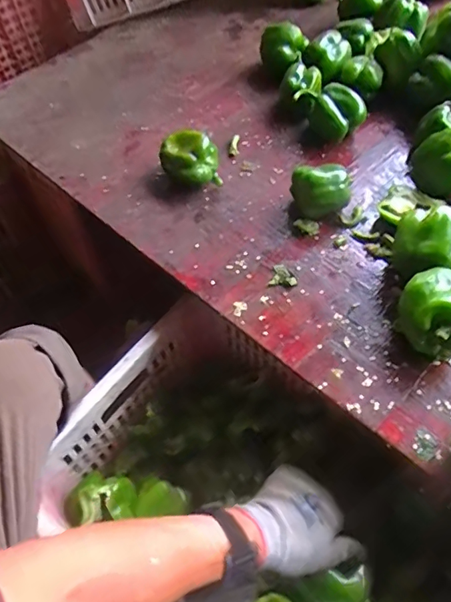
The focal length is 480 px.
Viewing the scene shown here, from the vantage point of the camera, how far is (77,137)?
0.909m

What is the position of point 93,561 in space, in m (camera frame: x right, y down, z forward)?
(-0.090, 0.178, 0.331)

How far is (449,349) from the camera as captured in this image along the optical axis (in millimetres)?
496

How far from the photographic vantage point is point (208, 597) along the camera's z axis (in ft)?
1.378

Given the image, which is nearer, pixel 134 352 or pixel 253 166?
pixel 134 352

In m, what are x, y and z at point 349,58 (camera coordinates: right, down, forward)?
(0.202, -0.395, 0.787)

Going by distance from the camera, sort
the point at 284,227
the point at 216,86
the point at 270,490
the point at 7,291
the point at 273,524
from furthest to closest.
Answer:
the point at 7,291, the point at 216,86, the point at 284,227, the point at 270,490, the point at 273,524

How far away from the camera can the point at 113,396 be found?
616 mm

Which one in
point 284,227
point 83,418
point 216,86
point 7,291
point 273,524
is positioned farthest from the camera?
point 7,291

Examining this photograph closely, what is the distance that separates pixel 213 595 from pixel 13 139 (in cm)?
77.1

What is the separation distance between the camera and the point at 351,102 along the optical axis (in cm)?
71.6

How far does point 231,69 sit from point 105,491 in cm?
76.3

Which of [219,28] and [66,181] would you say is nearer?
[66,181]

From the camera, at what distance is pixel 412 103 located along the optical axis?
747 millimetres

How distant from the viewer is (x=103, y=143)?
2.622 ft

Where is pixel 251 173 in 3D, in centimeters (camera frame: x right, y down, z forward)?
(3.9, -19.2, 73.1)

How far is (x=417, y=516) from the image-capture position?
1.816 feet

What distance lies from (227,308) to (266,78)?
512mm

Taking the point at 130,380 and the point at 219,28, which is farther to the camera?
the point at 219,28

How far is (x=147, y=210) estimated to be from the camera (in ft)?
2.315

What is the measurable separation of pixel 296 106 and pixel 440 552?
63.8 centimetres

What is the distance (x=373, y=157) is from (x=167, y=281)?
24.15 inches

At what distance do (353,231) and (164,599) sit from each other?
47.1cm
